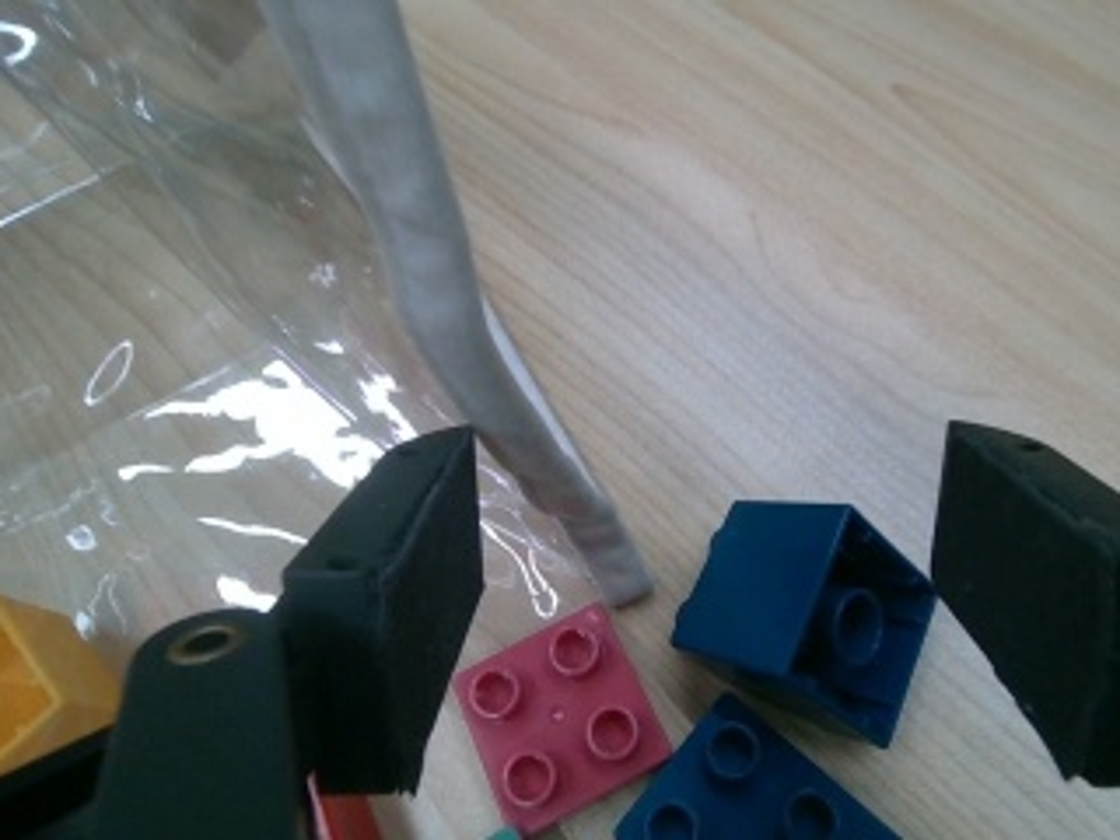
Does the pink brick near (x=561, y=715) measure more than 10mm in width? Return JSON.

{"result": true}

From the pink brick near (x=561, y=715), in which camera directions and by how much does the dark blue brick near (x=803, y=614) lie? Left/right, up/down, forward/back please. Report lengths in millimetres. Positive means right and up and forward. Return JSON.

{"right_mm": 40, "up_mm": 22, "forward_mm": -16}

